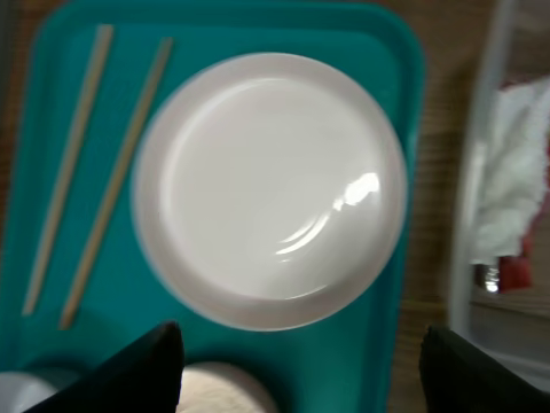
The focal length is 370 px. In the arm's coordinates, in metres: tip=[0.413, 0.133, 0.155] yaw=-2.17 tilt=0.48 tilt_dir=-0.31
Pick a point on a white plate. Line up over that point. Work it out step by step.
White plate: pixel (269, 179)
Going straight down, the gripper lands at: (334, 263)
Offset right in the image ≈ -0.046 m
Offset up in the image ≈ 0.057 m
Image right, in the arm's axes = (cos(yaw), sin(yaw)) = (cos(-2.17), sin(-2.17)) = (-0.564, -0.826)
Image up, in the arm's axes = (-sin(yaw), cos(yaw)) = (0.826, -0.564)
Move = offset right * image right + offset up * image up = -0.046 * (-0.564, -0.826) + 0.057 * (0.826, -0.564) = (0.073, 0.006) m
Target = tip + move = (0.413, 0.133) + (0.073, 0.006) = (0.486, 0.139) m
Length of the move = sqrt(0.073^2 + 0.006^2) = 0.073 m
Lined up already (within 0.02 m)? 0.073 >= 0.02, so no
